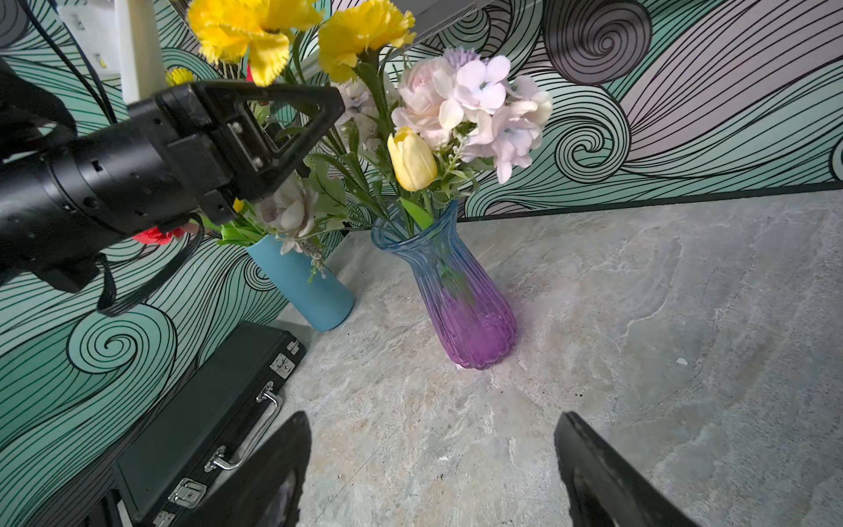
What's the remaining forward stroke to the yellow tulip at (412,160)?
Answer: about 15.7 cm
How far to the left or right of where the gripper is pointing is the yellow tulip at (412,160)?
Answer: 1.4 cm left
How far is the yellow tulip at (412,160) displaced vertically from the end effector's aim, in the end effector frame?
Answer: 5.4 cm up
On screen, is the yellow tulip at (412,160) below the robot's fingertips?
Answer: no
